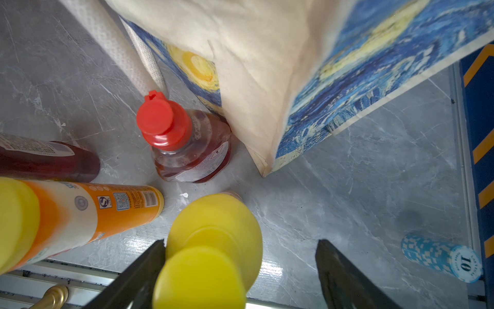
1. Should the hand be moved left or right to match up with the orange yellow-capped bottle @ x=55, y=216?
Left.
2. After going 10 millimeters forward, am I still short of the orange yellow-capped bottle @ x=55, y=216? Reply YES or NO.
YES.
